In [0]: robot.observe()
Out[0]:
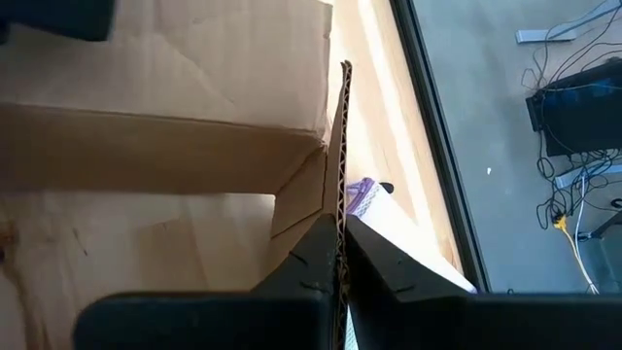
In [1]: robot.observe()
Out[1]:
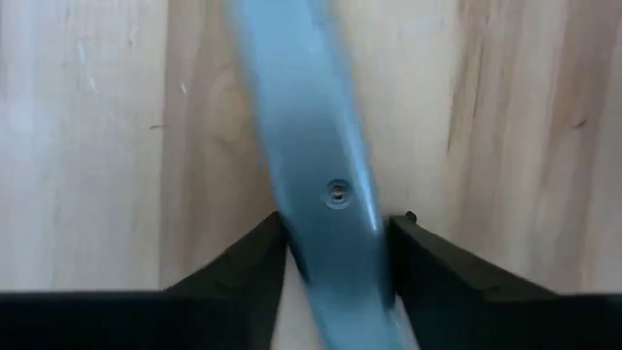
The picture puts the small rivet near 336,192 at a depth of 9.0 cm.
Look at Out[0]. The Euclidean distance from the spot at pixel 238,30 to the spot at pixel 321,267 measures 13.6 cm.
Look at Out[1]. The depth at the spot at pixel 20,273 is 10.7 cm.
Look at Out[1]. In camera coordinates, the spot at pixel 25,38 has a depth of 9.6 cm.
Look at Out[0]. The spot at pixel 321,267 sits 6.7 cm from the camera.
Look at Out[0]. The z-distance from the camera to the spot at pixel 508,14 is 223.7 cm.
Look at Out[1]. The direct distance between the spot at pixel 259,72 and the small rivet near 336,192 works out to 4.0 cm.
